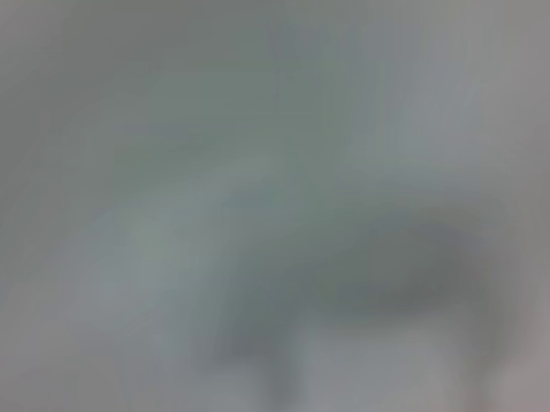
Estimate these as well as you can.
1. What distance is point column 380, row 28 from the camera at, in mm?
236 mm
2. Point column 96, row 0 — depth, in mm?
241 mm
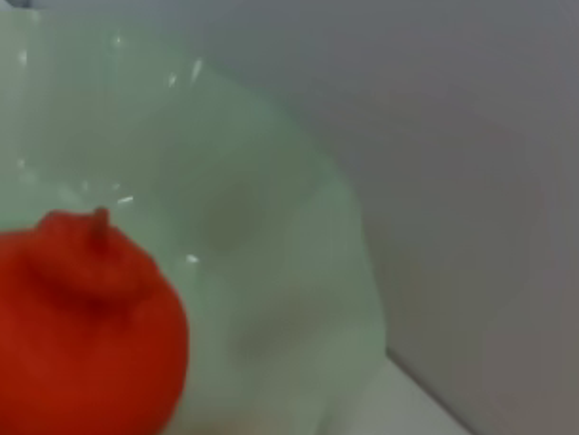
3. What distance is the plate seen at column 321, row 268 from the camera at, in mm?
401 mm
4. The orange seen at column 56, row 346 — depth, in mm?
338 mm
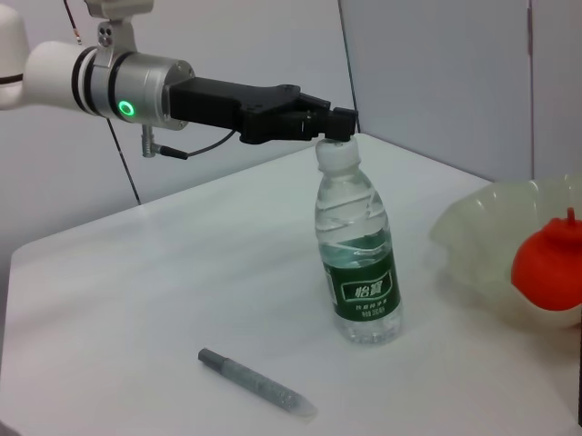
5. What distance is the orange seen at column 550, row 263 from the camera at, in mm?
441 mm
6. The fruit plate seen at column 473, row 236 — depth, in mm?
537 mm
